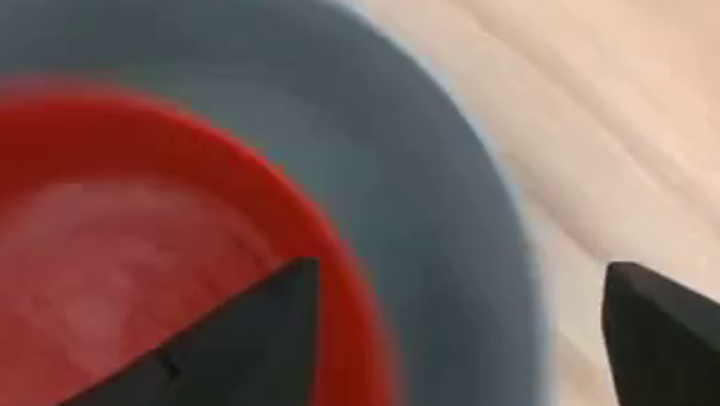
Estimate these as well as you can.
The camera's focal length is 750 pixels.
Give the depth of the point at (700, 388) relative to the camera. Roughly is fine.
0.08 meters
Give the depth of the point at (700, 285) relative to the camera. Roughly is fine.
0.21 meters
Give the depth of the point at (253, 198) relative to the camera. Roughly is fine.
0.15 meters
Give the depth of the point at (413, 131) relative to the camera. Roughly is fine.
0.16 meters
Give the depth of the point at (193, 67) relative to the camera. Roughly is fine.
0.16 meters
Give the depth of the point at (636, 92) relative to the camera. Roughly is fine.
0.21 meters
